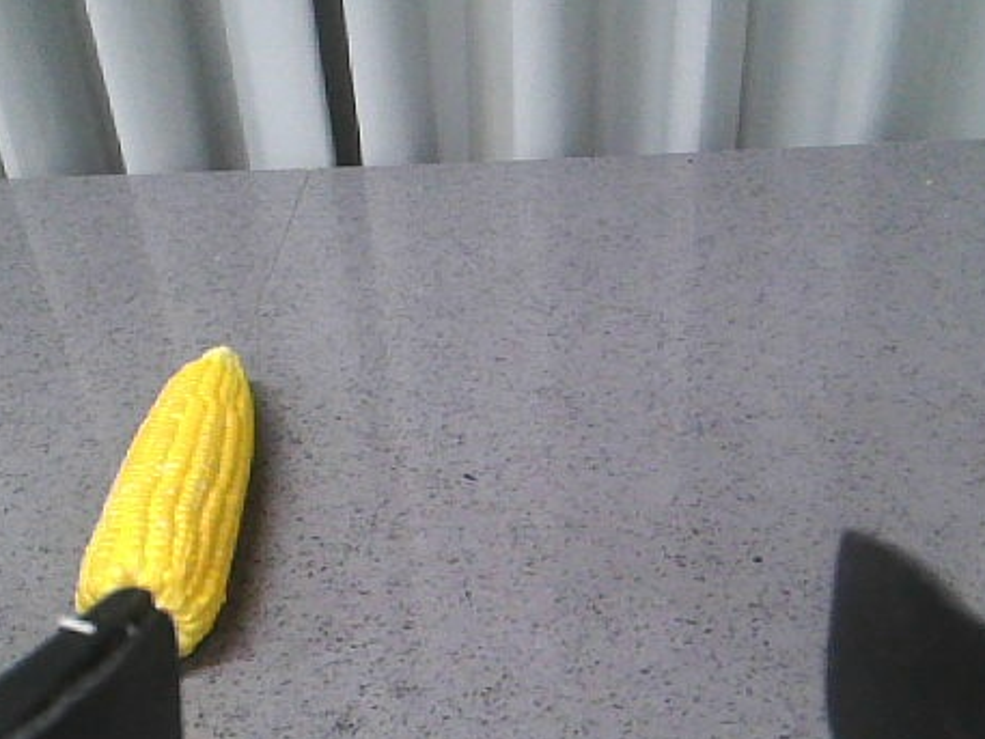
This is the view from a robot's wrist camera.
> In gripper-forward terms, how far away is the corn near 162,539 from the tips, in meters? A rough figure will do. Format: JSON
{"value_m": 0.22}
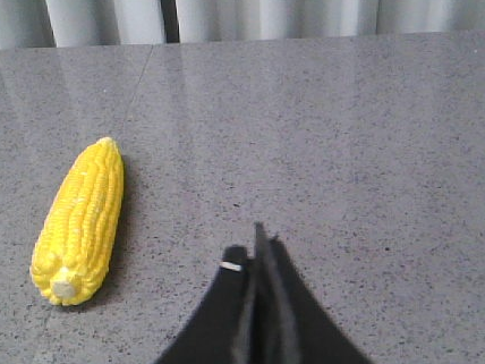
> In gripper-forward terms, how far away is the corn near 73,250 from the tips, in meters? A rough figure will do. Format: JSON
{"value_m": 0.21}
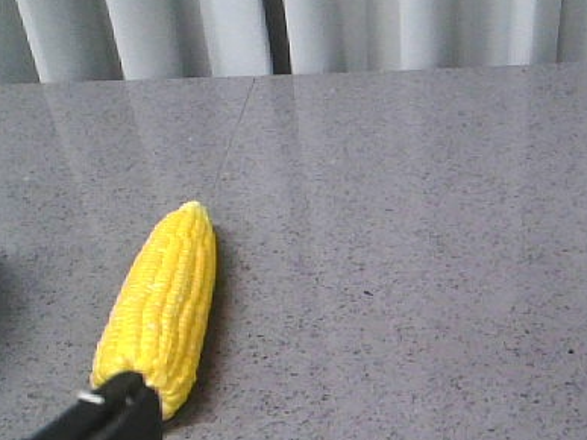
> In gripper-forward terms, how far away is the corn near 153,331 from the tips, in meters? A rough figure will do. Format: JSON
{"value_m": 0.23}
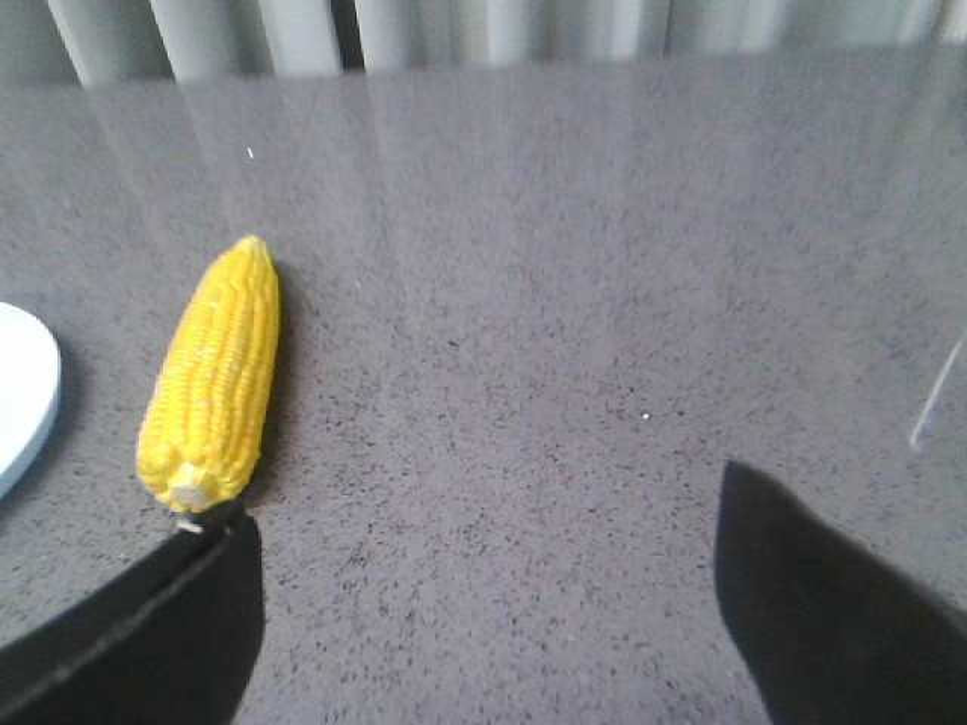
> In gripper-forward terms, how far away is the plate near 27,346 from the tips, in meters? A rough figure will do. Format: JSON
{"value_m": 0.28}
